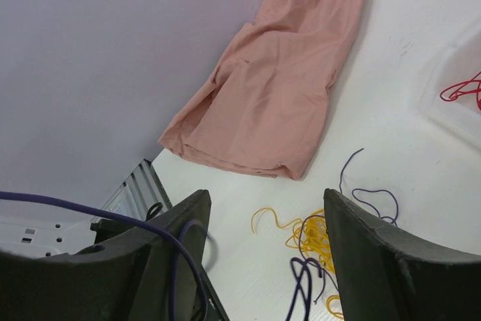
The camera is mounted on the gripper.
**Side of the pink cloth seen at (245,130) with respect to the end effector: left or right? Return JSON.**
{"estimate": "left"}

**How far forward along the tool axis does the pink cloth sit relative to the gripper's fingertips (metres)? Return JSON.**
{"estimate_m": 0.292}

